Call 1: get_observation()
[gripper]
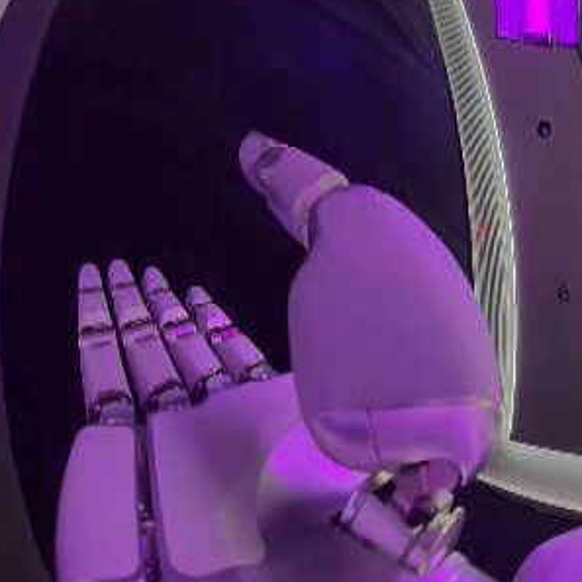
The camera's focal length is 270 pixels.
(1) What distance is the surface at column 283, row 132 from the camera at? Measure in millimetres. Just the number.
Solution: 679
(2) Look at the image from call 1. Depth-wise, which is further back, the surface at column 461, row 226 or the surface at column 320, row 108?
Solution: surface at column 461, row 226
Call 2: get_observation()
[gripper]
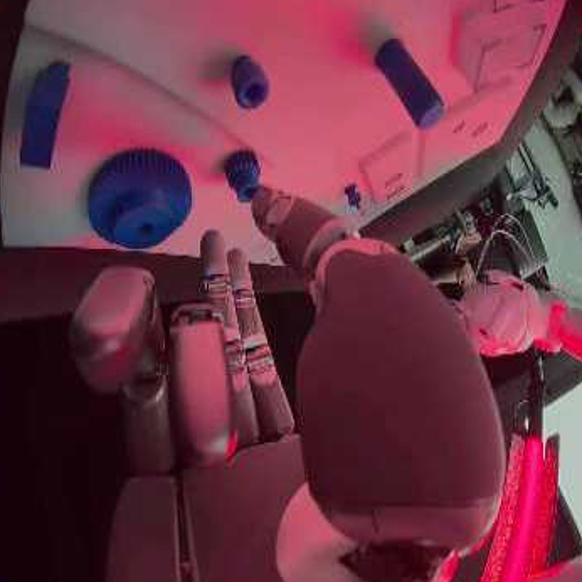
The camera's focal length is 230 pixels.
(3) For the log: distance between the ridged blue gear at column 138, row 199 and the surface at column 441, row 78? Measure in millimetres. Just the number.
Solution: 203
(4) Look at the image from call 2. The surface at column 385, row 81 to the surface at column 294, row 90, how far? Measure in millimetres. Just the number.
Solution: 56
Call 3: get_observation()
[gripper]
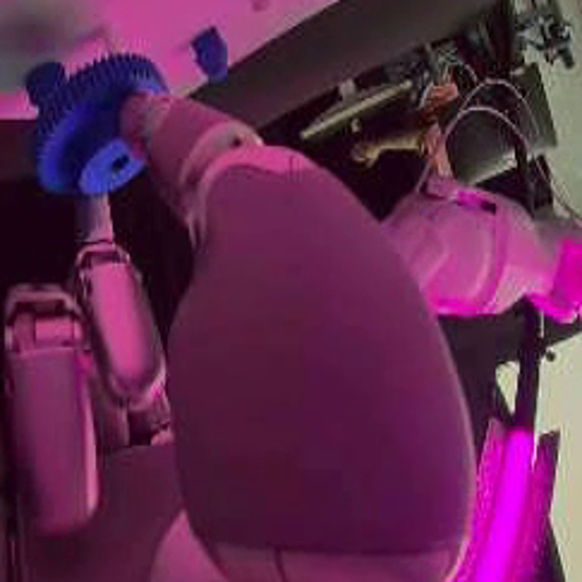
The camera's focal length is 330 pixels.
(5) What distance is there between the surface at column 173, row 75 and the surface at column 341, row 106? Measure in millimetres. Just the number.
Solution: 1415
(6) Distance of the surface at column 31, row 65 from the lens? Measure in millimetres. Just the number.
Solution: 102
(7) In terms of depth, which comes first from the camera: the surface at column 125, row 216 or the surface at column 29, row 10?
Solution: surface at column 29, row 10
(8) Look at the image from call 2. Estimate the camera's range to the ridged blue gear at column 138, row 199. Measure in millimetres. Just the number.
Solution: 101
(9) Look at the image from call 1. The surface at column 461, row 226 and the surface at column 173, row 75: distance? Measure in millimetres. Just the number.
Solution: 1230
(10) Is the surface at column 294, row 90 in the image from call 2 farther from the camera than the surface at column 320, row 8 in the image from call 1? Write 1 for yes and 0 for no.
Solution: 0
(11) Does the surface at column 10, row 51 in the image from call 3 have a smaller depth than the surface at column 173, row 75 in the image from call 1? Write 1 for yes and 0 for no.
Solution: 1
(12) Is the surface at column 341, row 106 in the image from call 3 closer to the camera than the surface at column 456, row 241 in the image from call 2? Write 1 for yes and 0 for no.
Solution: 0
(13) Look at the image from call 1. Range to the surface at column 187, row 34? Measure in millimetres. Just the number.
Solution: 535
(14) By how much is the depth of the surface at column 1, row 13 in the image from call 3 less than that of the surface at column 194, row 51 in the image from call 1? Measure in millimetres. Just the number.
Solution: 487
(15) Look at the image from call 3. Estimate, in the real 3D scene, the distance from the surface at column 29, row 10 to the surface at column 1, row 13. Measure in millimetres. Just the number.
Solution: 12
